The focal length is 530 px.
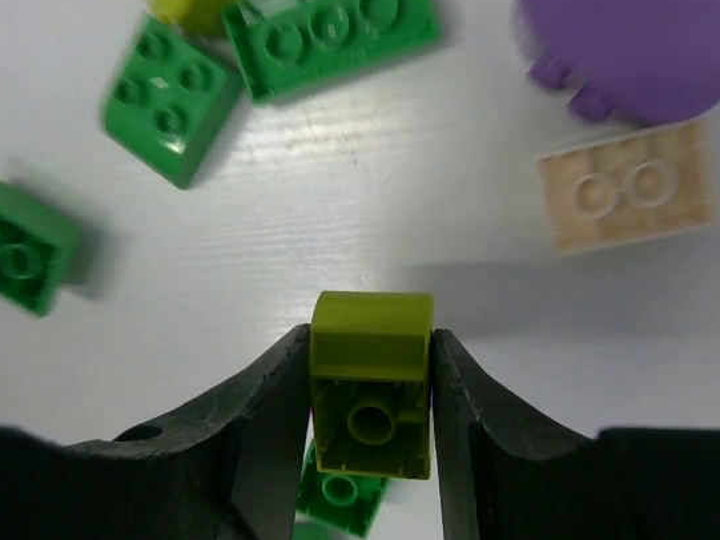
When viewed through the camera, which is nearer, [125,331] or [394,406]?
[394,406]

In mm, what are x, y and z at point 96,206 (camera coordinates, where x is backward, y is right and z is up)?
(-218, -107, 26)

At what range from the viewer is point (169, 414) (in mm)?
89

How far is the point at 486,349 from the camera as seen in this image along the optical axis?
197 millimetres

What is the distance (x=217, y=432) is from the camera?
0.076 metres

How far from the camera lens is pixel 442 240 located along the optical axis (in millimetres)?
192

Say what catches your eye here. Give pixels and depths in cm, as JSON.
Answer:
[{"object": "tan brick", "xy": [627, 186], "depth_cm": 15.5}, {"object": "yellow-green brick", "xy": [371, 412], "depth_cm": 14.3}]

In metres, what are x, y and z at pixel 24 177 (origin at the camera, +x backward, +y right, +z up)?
(-0.222, -0.137, 0.038)

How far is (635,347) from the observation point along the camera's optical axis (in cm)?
18.5

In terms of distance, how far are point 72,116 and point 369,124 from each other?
4.67 inches

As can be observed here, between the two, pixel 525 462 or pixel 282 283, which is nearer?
pixel 525 462

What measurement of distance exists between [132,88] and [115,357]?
115 millimetres

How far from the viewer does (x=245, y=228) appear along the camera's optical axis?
0.678 ft

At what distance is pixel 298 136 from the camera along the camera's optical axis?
19.5 cm

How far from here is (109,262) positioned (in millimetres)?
223

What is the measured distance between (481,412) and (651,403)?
0.457 ft

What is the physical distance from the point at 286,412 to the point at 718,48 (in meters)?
0.147

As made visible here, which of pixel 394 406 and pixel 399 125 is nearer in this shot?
pixel 394 406
